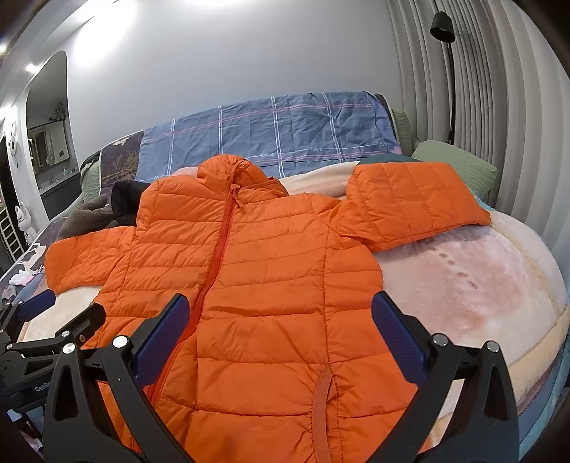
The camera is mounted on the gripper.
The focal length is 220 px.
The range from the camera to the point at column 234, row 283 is 231 mm.
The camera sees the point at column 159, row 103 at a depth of 1074 mm.
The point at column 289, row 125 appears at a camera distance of 1056 mm.
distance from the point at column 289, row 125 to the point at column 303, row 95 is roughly 226 mm
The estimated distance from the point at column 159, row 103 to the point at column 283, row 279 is 1466 mm.
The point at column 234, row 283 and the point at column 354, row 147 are 1021 mm apart.
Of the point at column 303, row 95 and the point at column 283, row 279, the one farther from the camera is the point at column 303, row 95.
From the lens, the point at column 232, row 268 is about 254 mm away.
